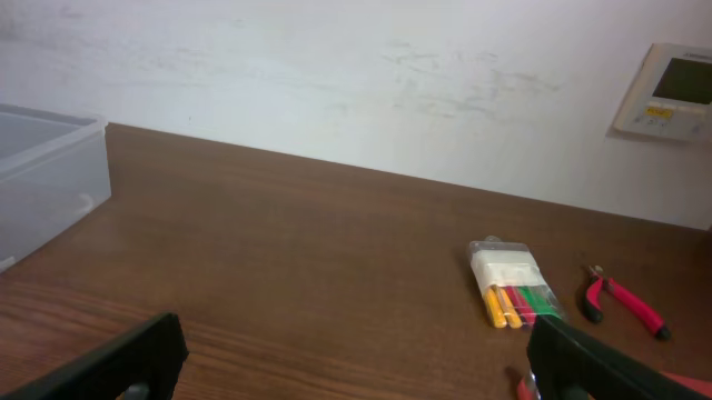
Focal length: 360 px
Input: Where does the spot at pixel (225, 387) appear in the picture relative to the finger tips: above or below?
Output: below
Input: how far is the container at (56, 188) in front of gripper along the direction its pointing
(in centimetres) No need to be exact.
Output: about 24 centimetres
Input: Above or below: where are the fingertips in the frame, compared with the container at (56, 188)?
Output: below
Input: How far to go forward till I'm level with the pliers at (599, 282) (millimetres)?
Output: about 263 millimetres
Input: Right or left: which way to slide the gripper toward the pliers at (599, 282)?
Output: right
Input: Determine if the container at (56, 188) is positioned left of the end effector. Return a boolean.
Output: true
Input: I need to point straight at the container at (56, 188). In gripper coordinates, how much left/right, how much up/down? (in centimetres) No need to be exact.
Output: left 29 centimetres; down 6 centimetres
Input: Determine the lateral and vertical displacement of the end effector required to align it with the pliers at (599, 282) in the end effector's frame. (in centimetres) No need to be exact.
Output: right 28 centimetres; down 19 centimetres
